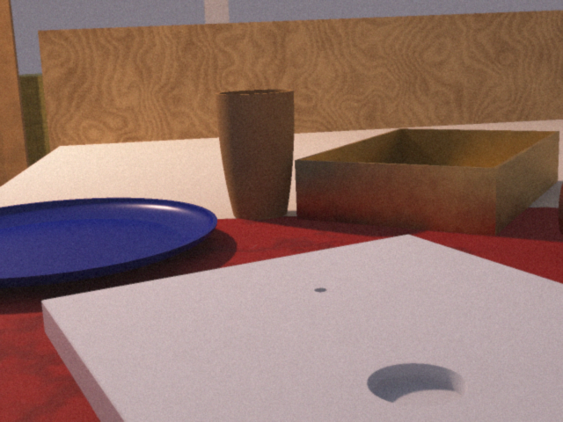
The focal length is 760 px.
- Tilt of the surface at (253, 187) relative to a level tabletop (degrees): 82°
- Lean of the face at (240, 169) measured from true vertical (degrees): 6°
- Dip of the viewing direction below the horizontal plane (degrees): 12°
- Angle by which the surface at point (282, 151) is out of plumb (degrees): 5°
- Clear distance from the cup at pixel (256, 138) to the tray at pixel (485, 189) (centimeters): 0.7 cm
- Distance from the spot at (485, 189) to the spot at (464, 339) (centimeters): 19.0 cm
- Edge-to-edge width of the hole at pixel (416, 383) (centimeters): 2.8 cm
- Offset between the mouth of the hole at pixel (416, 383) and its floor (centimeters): 0.6 cm
